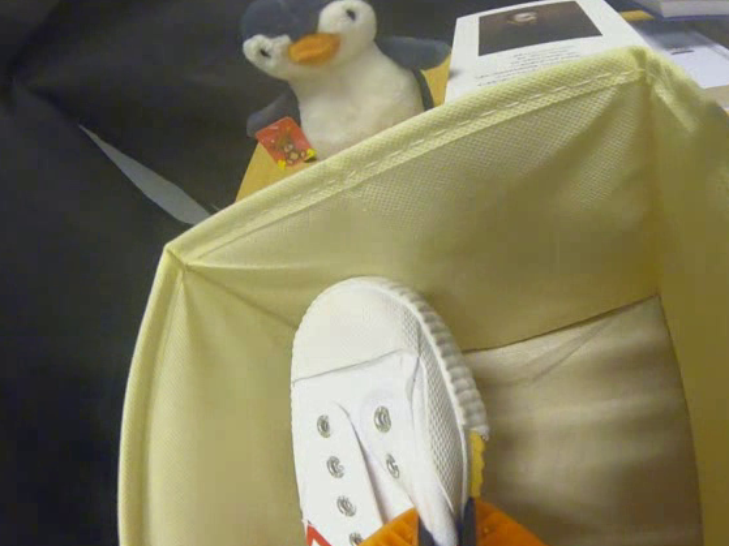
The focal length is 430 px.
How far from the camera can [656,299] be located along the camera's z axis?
18.4cm

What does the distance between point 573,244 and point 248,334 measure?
15.0 cm

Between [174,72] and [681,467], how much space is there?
0.862 metres

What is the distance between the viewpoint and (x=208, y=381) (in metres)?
0.165

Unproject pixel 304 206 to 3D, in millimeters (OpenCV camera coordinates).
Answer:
(-22, -27, 150)

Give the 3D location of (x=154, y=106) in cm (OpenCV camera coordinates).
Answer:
(-40.5, -37.2, 67.9)

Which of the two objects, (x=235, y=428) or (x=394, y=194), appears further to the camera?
(x=235, y=428)

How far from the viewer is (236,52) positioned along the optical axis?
0.600 meters

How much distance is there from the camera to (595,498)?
163mm

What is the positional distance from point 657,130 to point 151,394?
198 millimetres

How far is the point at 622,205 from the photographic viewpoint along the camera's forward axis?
135 millimetres

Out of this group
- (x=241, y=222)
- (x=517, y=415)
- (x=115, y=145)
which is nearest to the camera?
(x=241, y=222)

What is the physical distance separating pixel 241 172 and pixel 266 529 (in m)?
0.831

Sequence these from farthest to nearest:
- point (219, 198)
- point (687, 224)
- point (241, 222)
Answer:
point (219, 198)
point (241, 222)
point (687, 224)

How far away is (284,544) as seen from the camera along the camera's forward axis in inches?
5.97

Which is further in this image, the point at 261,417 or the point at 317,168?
the point at 261,417

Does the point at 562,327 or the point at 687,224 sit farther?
the point at 562,327

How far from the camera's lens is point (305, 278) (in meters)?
0.187

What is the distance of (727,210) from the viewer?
0.078 metres

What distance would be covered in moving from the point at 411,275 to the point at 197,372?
0.100 m

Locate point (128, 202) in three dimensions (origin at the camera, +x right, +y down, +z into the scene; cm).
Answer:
(-46.8, -17.6, 74.6)

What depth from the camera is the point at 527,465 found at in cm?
19.2

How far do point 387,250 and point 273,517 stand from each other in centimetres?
14.1
